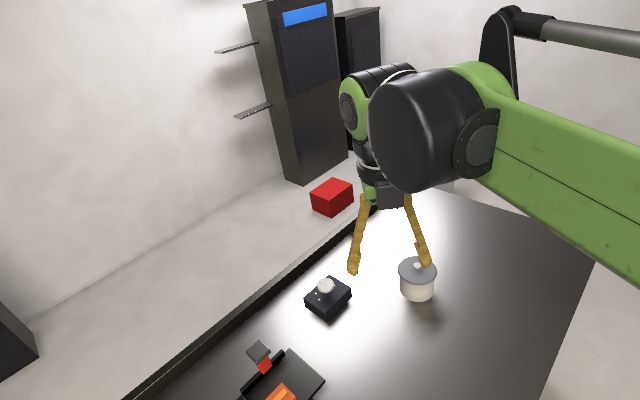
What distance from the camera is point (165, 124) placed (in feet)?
9.011

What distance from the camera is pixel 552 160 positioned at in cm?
22.4

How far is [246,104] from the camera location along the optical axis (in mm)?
3231

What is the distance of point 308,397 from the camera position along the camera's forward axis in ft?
2.848

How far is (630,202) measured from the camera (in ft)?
0.620

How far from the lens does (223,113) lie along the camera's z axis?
3.087 meters

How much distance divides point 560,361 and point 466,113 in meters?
2.059

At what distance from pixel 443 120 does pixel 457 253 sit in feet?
3.581

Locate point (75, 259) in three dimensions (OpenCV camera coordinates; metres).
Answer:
(-1.892, 0.460, 2.577)

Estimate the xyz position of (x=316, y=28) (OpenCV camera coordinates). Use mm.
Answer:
(-31, -1527, 2964)

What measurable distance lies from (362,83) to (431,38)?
11.944 ft

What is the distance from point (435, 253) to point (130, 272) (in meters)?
2.557

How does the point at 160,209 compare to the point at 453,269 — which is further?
the point at 160,209

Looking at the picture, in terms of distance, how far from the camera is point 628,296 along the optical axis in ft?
6.438

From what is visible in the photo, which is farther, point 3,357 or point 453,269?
point 3,357

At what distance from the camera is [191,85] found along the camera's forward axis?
9.186ft

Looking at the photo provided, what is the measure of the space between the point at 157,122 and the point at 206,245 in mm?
1100

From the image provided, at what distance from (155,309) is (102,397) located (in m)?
0.602

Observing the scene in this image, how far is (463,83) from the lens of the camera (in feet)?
0.845

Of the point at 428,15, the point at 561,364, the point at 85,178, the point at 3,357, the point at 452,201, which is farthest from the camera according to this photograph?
the point at 428,15

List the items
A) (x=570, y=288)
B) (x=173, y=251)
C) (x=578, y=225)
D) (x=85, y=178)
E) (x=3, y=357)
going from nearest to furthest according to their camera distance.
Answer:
(x=578, y=225)
(x=570, y=288)
(x=3, y=357)
(x=85, y=178)
(x=173, y=251)

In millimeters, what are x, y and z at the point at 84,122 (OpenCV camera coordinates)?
(-1661, -547, 2348)

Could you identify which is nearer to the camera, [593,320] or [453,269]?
[453,269]
